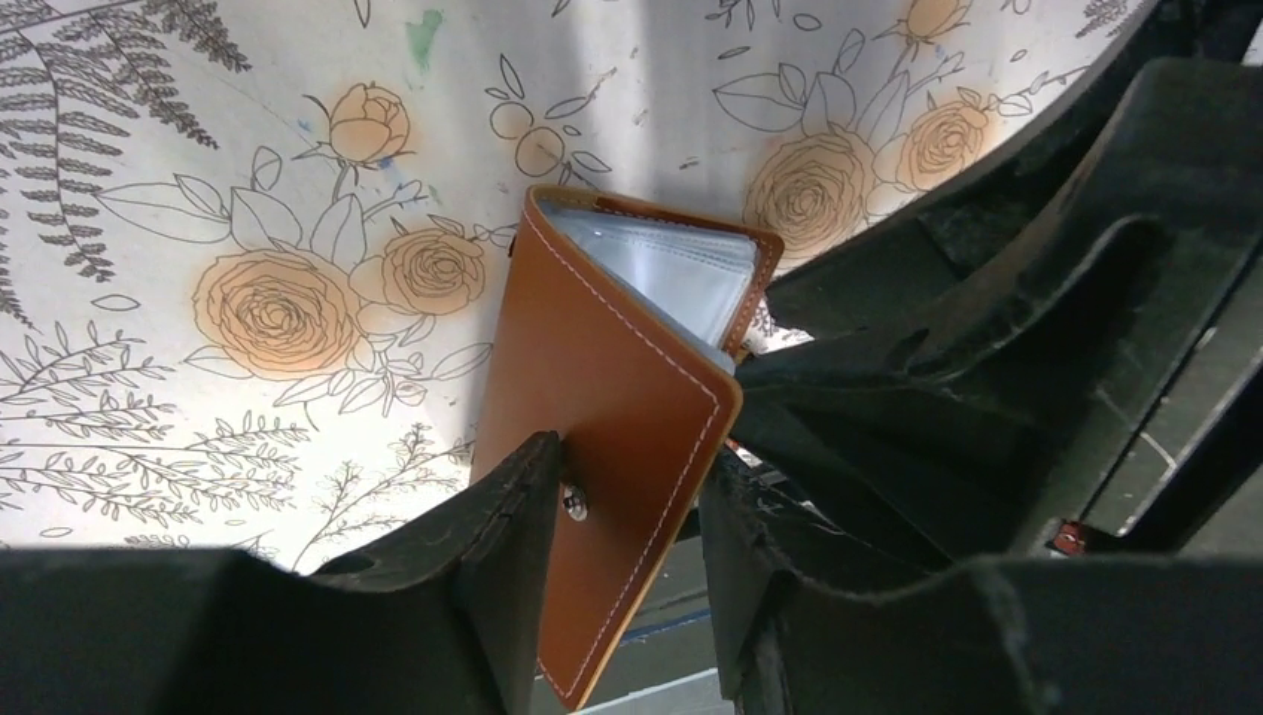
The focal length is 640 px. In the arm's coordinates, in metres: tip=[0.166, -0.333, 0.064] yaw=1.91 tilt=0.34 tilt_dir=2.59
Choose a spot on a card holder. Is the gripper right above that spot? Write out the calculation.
Card holder: pixel (606, 373)
Where the gripper would land: (625, 444)
Offset right in the picture: about -0.004 m
Offset up in the picture: about 0.024 m
Picture right, in the arm's axes = (cos(yaw), sin(yaw)) = (cos(1.91), sin(1.91)) = (-0.333, 0.943)
Picture up, in the arm's axes = (-sin(yaw), cos(yaw)) = (-0.943, -0.333)
Move = offset right * picture right + offset up * picture up = -0.004 * (-0.333, 0.943) + 0.024 * (-0.943, -0.333) = (-0.021, -0.012) m
New position = tip + move = (0.166, -0.333) + (-0.021, -0.012) = (0.145, -0.345) m
Length of the move = sqrt((-0.021)^2 + (-0.012)^2) = 0.024 m
Lined up (within 0.02 m)? 0.024 >= 0.02, so no
